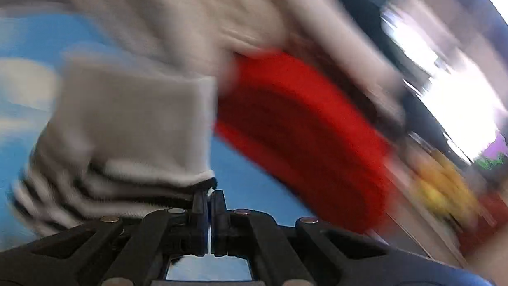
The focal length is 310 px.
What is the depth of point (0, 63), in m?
0.426
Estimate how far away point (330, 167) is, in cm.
69.6
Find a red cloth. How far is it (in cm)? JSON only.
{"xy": [285, 117], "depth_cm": 69.6}
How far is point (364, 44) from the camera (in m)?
0.718
